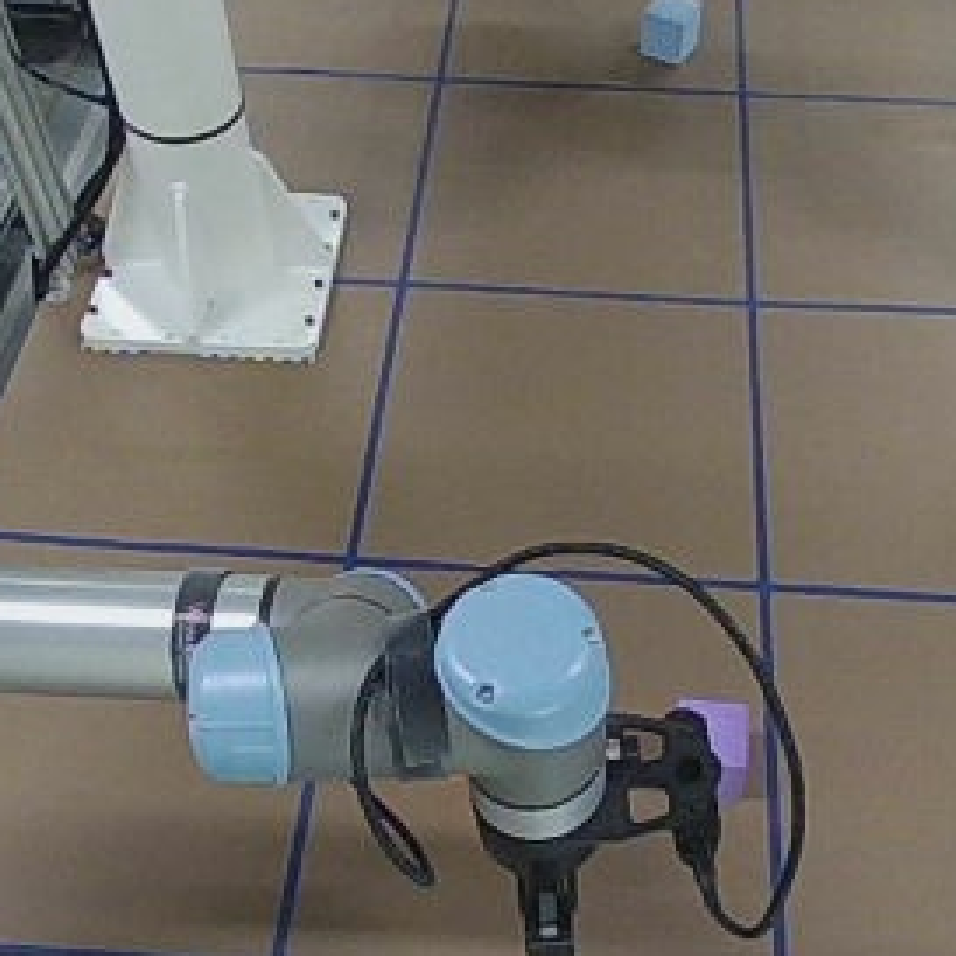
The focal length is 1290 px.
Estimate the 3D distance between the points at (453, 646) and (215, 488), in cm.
79.8
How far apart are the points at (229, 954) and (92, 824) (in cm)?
17.0
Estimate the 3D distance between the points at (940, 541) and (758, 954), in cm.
47.2
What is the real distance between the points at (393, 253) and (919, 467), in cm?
64.5
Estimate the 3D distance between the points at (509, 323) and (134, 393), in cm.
41.3
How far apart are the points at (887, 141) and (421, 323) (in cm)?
66.3
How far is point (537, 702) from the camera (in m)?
0.555
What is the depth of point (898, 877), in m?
1.066
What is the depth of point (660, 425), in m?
1.354
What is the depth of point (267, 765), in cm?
59.4
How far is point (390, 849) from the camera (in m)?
1.073
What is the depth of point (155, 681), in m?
0.718
